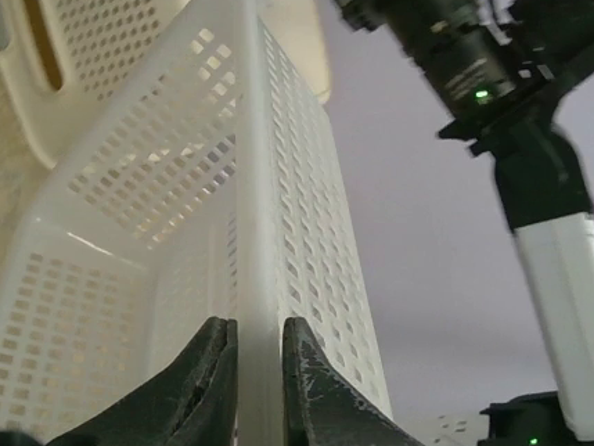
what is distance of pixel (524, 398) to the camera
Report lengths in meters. About 0.522 meters
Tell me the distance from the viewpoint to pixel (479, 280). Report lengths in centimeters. About 79.2 centimeters
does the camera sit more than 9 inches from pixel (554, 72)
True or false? True
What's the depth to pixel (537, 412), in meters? About 0.498 meters
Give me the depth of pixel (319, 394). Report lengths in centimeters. About 9.2 centimeters
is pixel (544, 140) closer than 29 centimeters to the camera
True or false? False
